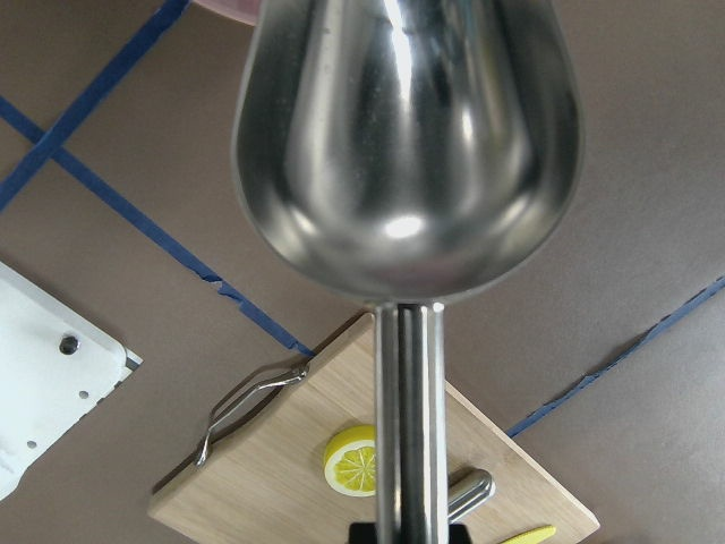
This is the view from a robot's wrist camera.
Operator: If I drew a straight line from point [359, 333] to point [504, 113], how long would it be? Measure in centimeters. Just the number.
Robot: 27.3
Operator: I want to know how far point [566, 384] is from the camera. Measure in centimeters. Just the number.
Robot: 42.9
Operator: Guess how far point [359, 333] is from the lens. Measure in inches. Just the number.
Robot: 14.3
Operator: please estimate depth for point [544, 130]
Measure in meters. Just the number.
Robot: 0.108
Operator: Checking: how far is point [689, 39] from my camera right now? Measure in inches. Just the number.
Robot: 12.6
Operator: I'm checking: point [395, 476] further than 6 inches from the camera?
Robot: no
